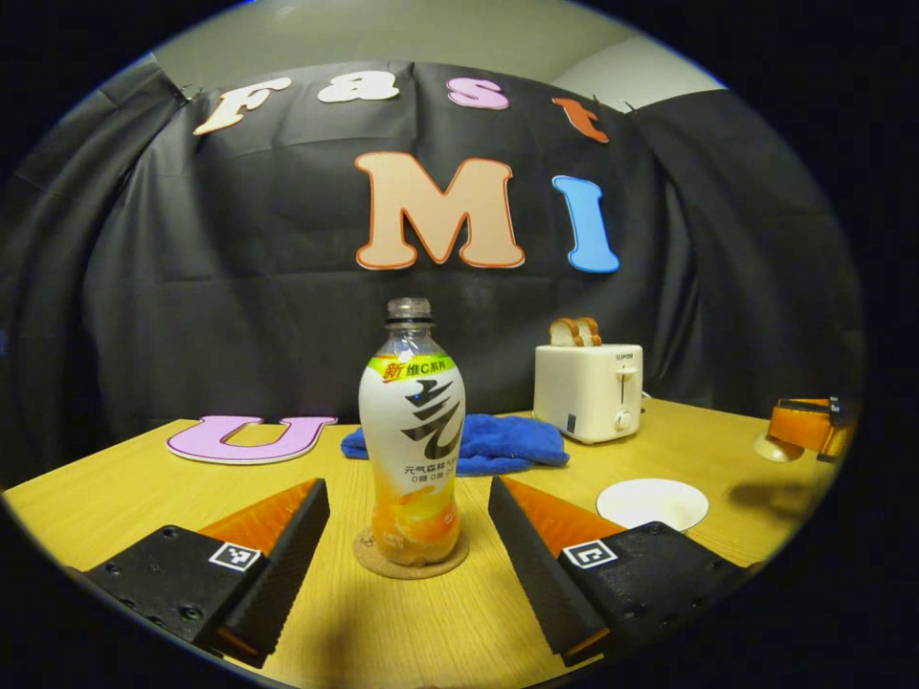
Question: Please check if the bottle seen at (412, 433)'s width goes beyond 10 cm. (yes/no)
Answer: no

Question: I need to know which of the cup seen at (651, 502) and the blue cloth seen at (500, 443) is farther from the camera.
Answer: The blue cloth is farther.

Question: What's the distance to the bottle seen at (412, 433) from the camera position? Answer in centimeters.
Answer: Estimated at 15.0 cm.

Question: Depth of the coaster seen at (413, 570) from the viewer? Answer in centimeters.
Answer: Around 17.1 cm.

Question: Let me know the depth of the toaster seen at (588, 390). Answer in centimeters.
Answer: I'd say 42.3 cm.

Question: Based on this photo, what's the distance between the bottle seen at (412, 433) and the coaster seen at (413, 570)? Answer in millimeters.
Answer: Around 139 mm.

